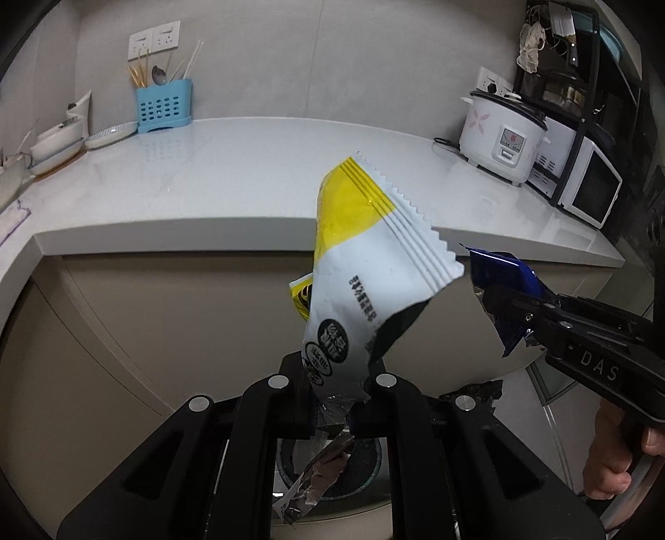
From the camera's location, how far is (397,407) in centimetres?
6.6

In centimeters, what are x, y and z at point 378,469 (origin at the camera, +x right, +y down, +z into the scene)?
(12.7, 51.5, 51.8)

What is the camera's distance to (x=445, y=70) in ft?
1.730

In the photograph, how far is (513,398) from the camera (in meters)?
0.883

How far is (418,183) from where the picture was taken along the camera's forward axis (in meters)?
0.342

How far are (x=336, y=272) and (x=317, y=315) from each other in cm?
1.3

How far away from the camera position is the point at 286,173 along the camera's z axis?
0.295 meters

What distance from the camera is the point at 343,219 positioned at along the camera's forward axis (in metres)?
0.063

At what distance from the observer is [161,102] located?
42.9 cm

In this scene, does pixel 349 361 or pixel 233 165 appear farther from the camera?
pixel 233 165

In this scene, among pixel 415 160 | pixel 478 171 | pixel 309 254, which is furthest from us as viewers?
pixel 478 171

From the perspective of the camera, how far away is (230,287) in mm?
292

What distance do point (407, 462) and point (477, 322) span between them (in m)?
0.500

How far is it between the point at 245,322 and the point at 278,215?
0.614 feet

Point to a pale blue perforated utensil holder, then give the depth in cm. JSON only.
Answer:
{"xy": [164, 106], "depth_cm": 44.2}

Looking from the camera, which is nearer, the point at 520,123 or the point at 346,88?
the point at 520,123

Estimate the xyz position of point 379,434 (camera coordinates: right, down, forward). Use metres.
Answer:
(0.015, 0.051, 0.068)

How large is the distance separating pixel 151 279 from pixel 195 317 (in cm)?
8.8
